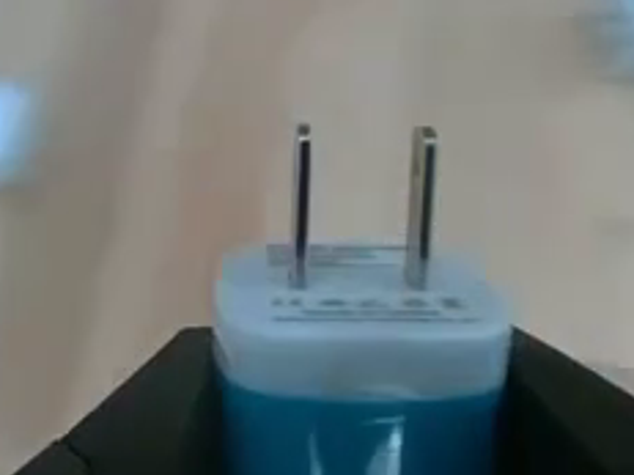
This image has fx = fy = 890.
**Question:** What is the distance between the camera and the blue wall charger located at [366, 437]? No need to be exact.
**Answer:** 9 centimetres.

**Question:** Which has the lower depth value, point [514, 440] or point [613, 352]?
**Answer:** Point [514, 440].

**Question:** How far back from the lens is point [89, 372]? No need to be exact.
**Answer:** 27 centimetres.

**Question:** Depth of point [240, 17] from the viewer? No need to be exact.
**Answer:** 32 centimetres.

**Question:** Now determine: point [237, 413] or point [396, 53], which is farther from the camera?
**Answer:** Point [396, 53].

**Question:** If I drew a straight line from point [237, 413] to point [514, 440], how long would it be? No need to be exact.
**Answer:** 3 centimetres.

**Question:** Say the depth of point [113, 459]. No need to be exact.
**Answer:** 7 centimetres.

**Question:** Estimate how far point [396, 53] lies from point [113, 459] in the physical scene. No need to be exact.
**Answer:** 27 centimetres.

